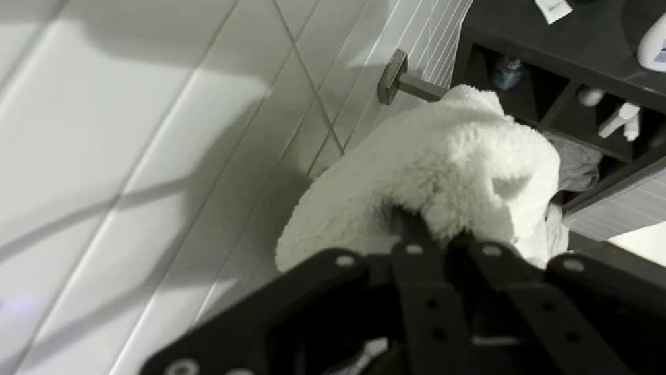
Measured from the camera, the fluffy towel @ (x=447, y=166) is 154 mm away.
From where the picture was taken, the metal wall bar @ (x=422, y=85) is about 539 mm away.
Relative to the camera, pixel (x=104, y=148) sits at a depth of 195 mm.
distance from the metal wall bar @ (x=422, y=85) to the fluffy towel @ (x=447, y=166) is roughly 404 mm
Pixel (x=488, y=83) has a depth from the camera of 1158 mm.
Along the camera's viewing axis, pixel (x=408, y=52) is 599 mm out.
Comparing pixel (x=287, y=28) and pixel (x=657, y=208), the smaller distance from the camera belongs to pixel (x=287, y=28).
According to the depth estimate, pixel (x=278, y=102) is 320 mm from the camera.
